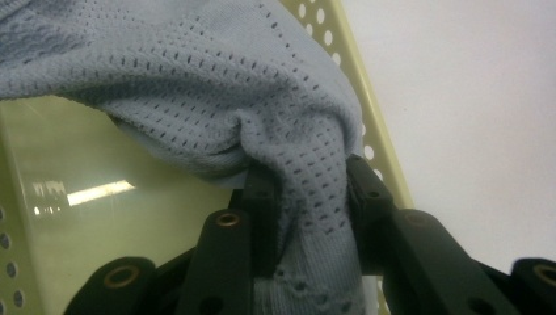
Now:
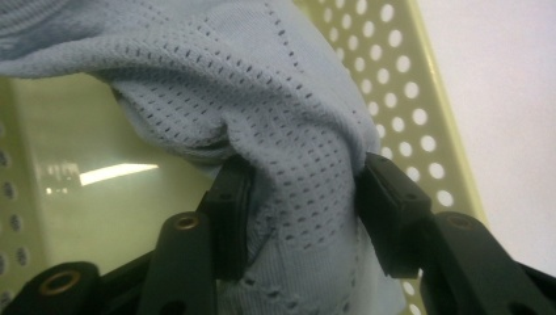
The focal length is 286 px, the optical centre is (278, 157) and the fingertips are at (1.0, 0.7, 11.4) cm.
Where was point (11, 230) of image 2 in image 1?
[7, 276]
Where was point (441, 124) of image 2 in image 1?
[376, 135]
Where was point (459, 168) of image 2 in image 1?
[394, 173]
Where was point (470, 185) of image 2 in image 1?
[403, 189]
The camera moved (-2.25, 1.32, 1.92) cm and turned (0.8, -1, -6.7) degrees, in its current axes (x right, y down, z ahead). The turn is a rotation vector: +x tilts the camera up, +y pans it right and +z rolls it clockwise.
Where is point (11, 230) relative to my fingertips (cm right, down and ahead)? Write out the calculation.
Match in image 1: (7, 276)
Lens distortion: small
Without the rotation = (7, 276) rotated by (-0.8, 1, 6.7) degrees = (3, 247)
Parallax in y = 247 − 230 = 17 px
Pixels from centre = 247 − 157 = 90 px
Depth = (focal length × move down − pixels from centre × move ahead) / parallax = (286 × 1.32 − 90 × 1.92) / 17 = (377.52 − 172.8) / 17 = 204.72 / 17 = 12.0 cm
Right of the camera = (x − centre x) × depth / focal length = (11 − 278) × 12.0 / 286 = -11.2 cm
Down from the camera = (y − centre y) × depth / focal length = (230 − 157) × 12.0 / 286 = 3.1 cm
From the fingertips = (right, down, depth) − fingertips = (-11.2, 3.1, 12.0) − (1.0, 0.7, 11.4) = (-12.2, 2.4, 0.6) cm
Would the fingertips close on that exact spot? no
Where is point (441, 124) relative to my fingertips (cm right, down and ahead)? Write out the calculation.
Match in image 1: (376, 135)
Lens distortion: small
Without the rotation = (376, 135) rotated by (-0.8, 1, 6.7) degrees = (383, 151)
Parallax in x = 383 − 441 = -58 px
Pixels from centre = 383 − 278 = 105 px
Depth = (focal length × move right − pixels from centre × move ahead) / parallax = (286 × (-2.25) − 105 × 1.92) / (-58) = (-643.5 − 201.6) / (-58) = -845.1 / (-58) = 14.6 cm
Right of the camera = (x − centre x) × depth / focal length = (441 − 278) × 14.6 / 286 = 8.3 cm
Down from the camera = (y − centre y) × depth / focal length = (124 − 157) × 14.6 / 286 = -1.7 cm
From the fingertips = (right, down, depth) − fingertips = (8.3, -1.7, 14.6) − (1.0, 0.7, 11.4) = (7.3, -2.4, 3.2) cm
Would the fingertips close on that exact spot? no
